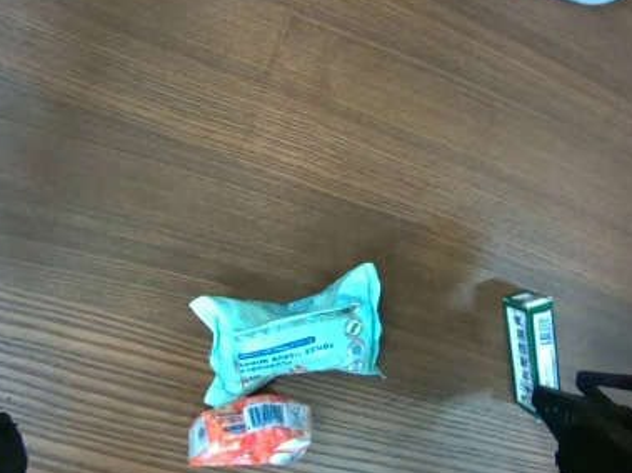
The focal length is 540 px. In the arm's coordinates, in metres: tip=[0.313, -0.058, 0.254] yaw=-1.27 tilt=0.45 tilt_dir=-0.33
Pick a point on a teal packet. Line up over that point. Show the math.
Teal packet: at (314, 333)
Spot straight below the gripper: (181, 263)
Offset right in the picture ≈ 0.076 m
Offset up in the picture ≈ -0.040 m
Picture right, in the arm's axes = (cos(yaw), sin(yaw)) = (cos(-1.27), sin(-1.27)) = (0.296, -0.955)
Picture up, in the arm's axes = (-sin(yaw), cos(yaw)) = (0.955, 0.296)
Move = offset right × picture right + offset up × picture up = 0.076 × (0.296, -0.955) + (-0.040) × (0.955, 0.296) = (-0.016, -0.084) m
New position = tip + move = (0.313, -0.058) + (-0.016, -0.084) = (0.297, -0.142) m
Length of the move = √((-0.016)² + (-0.084)²) = 0.086 m
Lined up before moving (within 0.02 m)? 0.086 ≥ 0.02, so no
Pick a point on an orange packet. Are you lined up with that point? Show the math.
Orange packet: at (247, 433)
Spot straight below the gripper: (181, 263)
Offset right in the picture ≈ 0.035 m
Offset up in the picture ≈ -0.100 m
Picture right, in the arm's axes = (cos(yaw), sin(yaw)) = (cos(-1.27), sin(-1.27)) = (0.296, -0.955)
Picture up, in the arm's axes = (-sin(yaw), cos(yaw)) = (0.955, 0.296)
Move = offset right × picture right + offset up × picture up = 0.035 × (0.296, -0.955) + (-0.100) × (0.955, 0.296) = (-0.085, -0.063) m
New position = tip + move = (0.313, -0.058) + (-0.085, -0.063) = (0.228, -0.121) m
Length of the move = √((-0.085)² + (-0.063)²) = 0.106 m
Lined up (within 0.02 m)? 0.106 ≥ 0.02, so no
